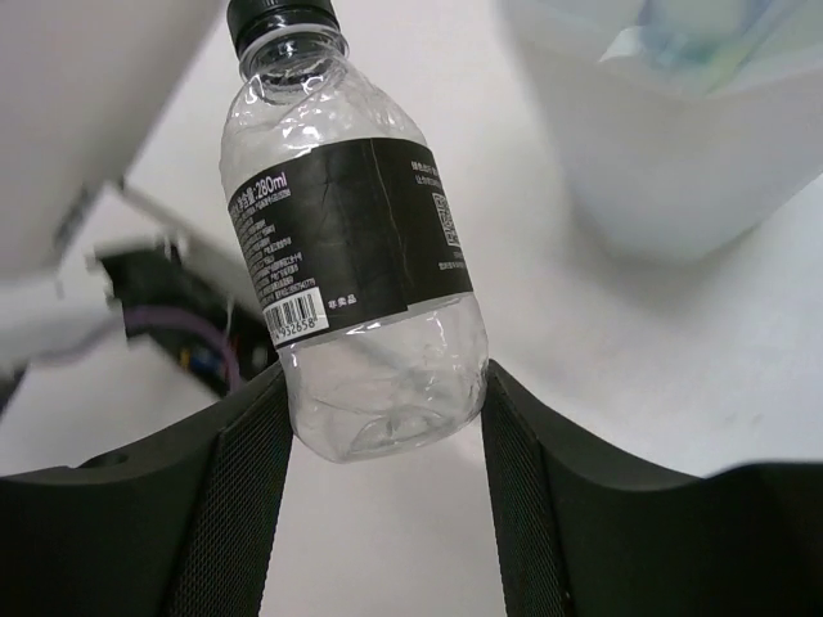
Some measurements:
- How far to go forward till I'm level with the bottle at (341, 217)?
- 7 mm.
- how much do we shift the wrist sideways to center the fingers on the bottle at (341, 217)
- 10 mm left.
